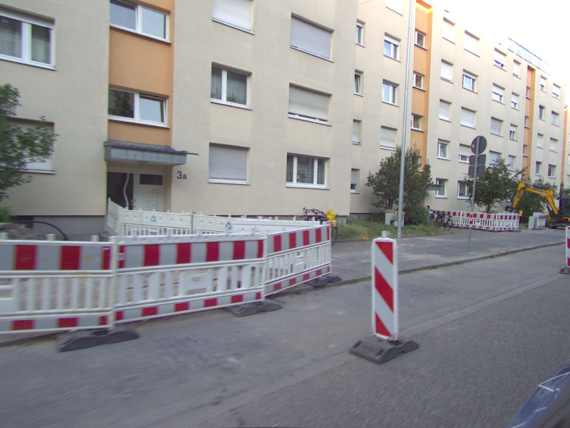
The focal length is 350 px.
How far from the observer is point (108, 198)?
11.2m

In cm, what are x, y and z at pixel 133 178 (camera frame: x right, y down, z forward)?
(-509, -114, 1159)

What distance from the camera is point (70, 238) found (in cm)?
1003

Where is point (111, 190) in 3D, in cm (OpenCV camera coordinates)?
(-567, -73, 1126)

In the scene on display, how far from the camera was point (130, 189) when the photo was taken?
1160 cm

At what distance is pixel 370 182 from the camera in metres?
20.2

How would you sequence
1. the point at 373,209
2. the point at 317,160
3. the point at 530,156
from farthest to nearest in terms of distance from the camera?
1. the point at 530,156
2. the point at 373,209
3. the point at 317,160

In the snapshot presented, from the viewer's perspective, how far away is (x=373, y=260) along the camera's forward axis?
925 centimetres

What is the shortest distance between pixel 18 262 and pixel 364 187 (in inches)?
768

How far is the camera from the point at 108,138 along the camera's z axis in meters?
10.7

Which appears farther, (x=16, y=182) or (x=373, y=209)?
(x=373, y=209)

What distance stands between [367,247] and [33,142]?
963 centimetres

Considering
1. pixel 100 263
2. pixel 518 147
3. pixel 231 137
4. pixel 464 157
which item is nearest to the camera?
pixel 100 263

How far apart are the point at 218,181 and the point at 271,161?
8.14 ft

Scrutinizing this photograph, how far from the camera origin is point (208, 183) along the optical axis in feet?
41.0

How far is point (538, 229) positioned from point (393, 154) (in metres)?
11.8

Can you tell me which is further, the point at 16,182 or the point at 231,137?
the point at 231,137

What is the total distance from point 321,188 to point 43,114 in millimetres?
10578

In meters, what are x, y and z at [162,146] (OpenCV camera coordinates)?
(-4.14, -2.20, 11.76)

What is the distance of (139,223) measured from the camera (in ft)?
28.7

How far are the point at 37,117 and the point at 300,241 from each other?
27.3ft

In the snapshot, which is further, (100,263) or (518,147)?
(518,147)

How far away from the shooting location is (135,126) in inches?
441
